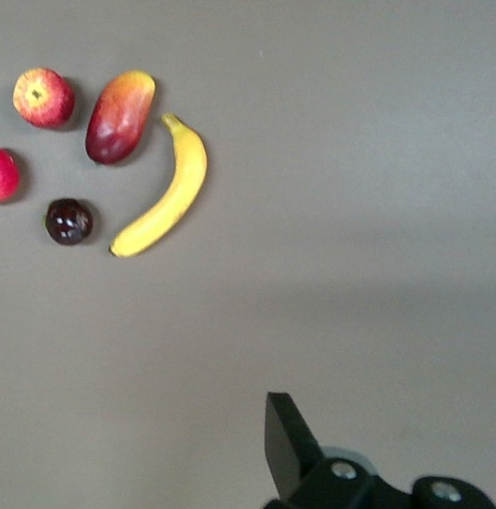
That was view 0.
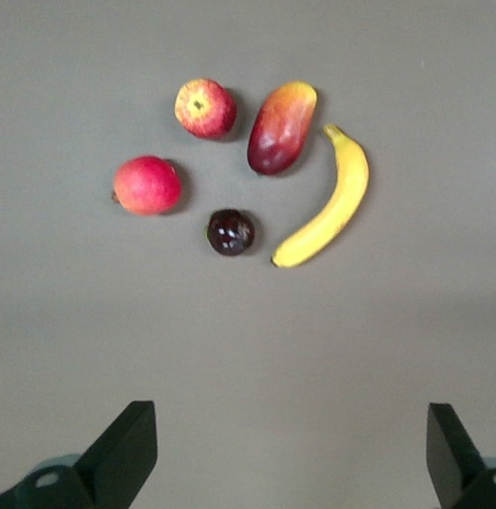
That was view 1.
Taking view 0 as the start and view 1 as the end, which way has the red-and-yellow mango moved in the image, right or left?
right
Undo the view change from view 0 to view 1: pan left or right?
right
